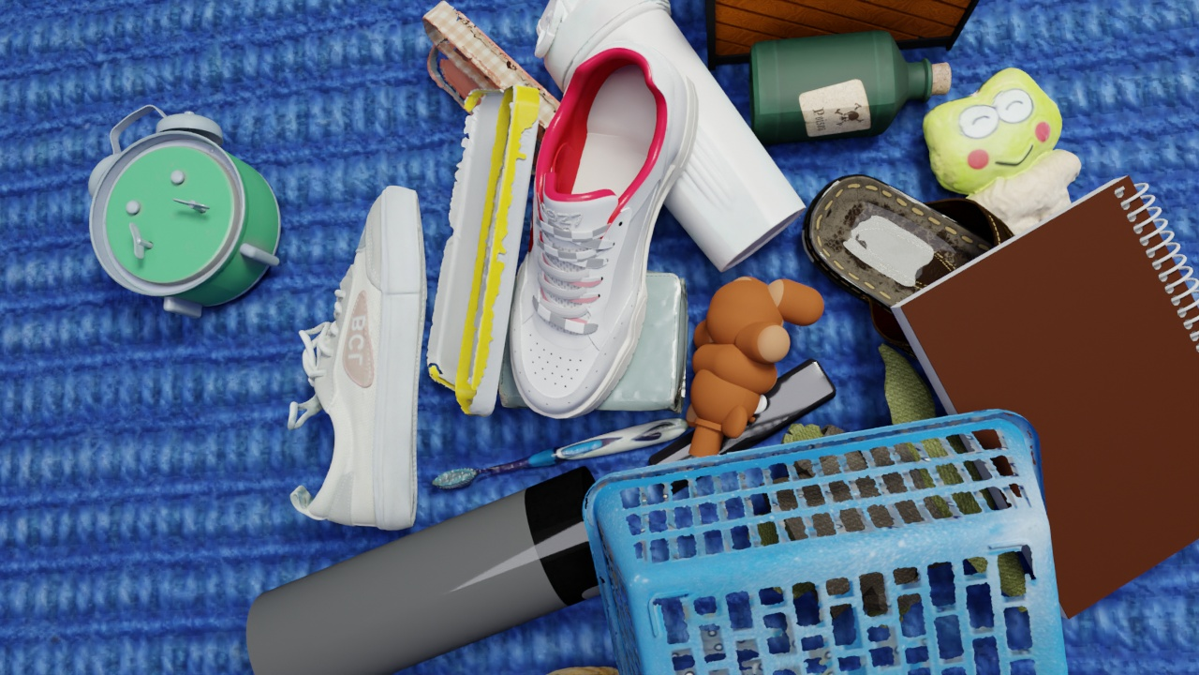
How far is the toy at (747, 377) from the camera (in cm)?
57.0
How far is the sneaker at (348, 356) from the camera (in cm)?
60.0
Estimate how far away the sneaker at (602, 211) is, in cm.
51.6
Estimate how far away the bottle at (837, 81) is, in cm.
59.0
